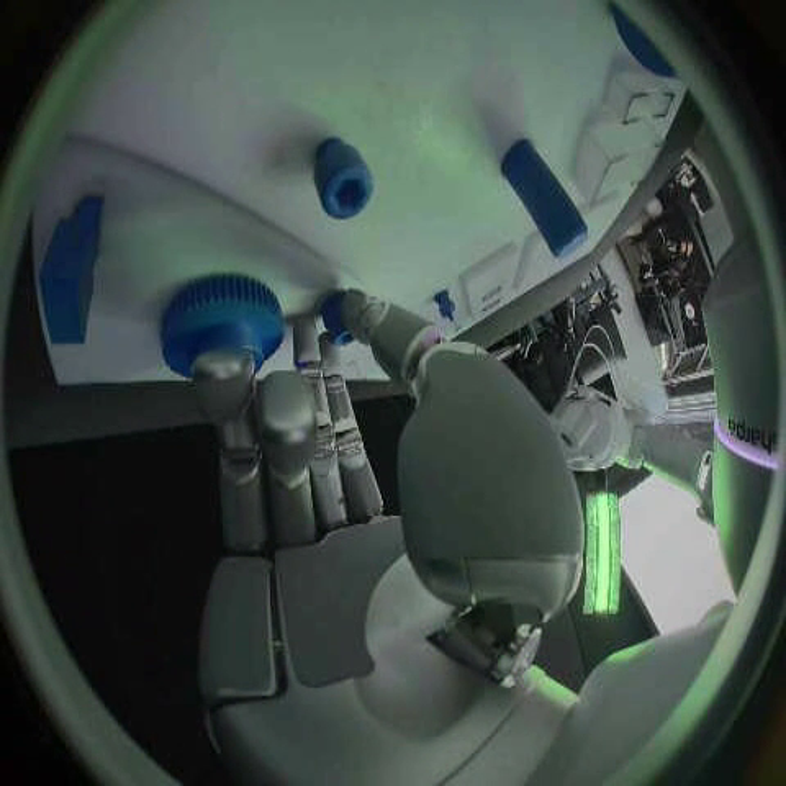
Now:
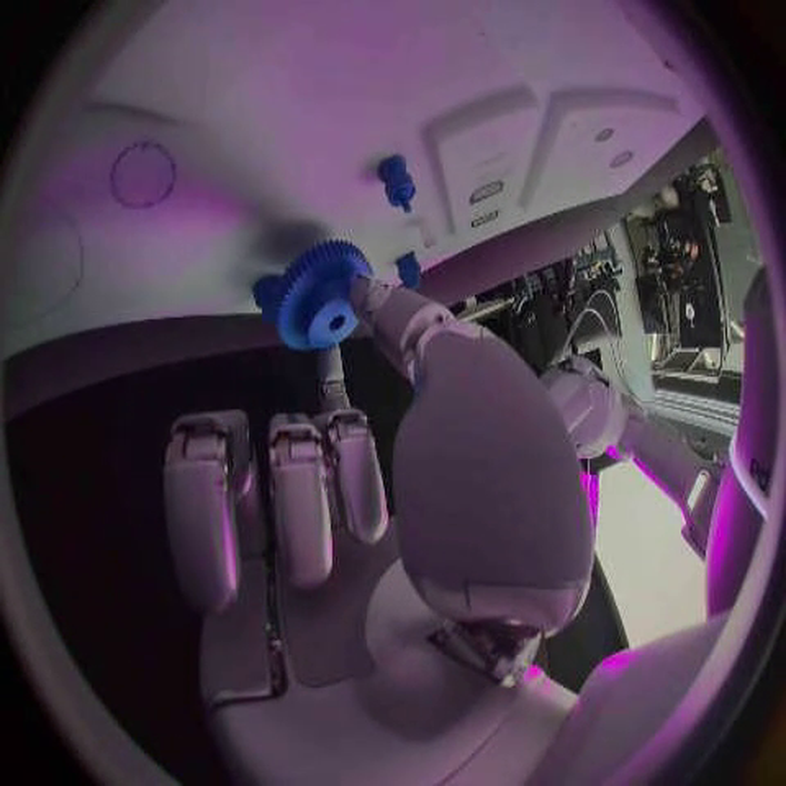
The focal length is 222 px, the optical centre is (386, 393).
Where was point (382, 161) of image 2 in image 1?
[437, 289]
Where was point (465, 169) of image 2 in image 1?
[480, 285]
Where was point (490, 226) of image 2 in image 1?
[495, 305]
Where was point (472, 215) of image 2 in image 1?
[483, 303]
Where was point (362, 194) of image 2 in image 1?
[423, 305]
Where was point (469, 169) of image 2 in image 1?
[482, 284]
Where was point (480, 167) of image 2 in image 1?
[489, 282]
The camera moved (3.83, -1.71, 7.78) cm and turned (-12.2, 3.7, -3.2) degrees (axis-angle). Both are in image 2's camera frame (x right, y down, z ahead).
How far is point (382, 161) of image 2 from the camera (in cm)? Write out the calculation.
In image 1: (437, 289)
Lens distortion: too large to triangulate
Depth by eye ≈ 8.1 cm
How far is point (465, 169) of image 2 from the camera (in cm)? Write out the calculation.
In image 1: (480, 285)
Lens distortion: too large to triangulate
Depth by eye ≈ 9.0 cm
